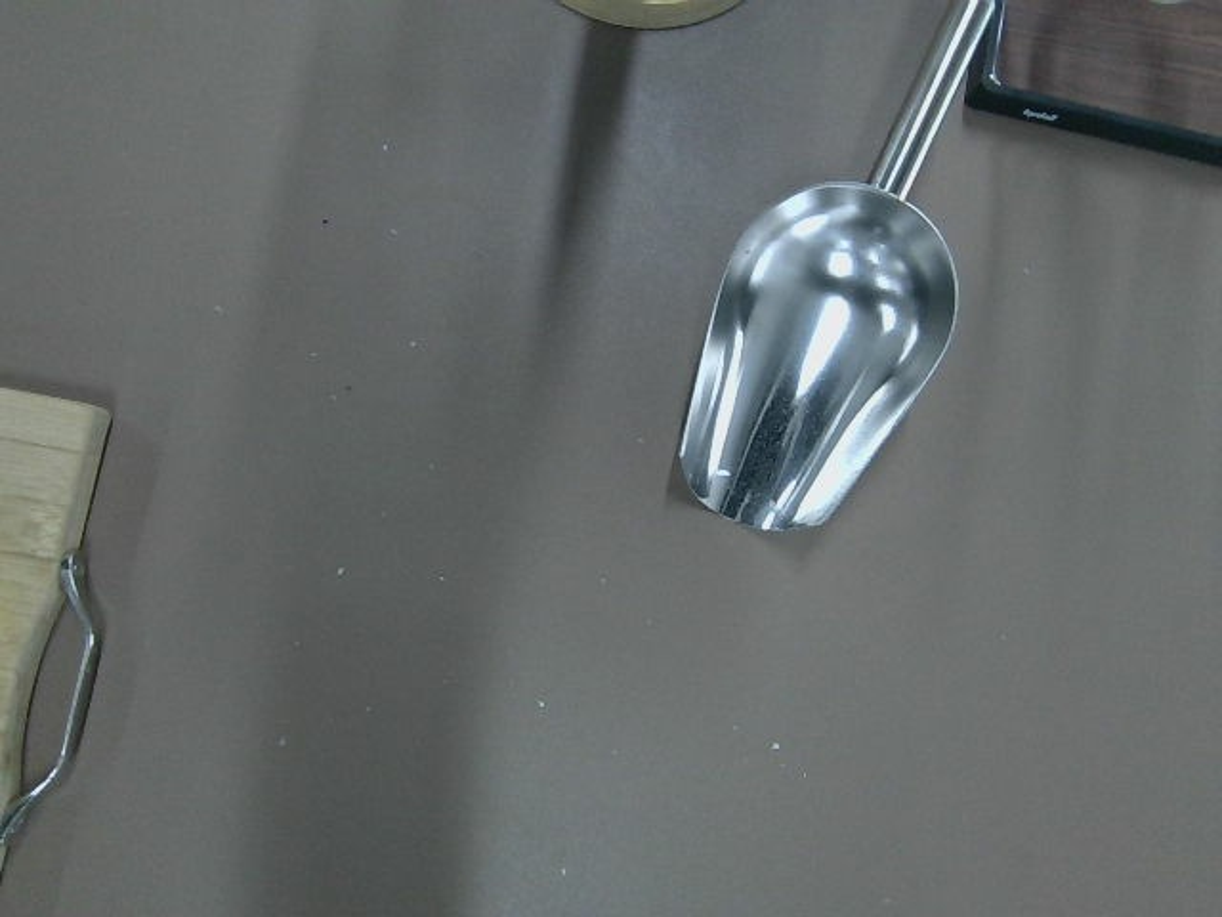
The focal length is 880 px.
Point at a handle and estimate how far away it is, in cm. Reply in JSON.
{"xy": [948, 58], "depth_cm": 38.1}
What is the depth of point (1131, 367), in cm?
41.4
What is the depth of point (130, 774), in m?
0.365
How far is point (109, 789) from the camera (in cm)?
36.4
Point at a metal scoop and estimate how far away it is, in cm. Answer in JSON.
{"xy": [833, 314], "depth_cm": 38.1}
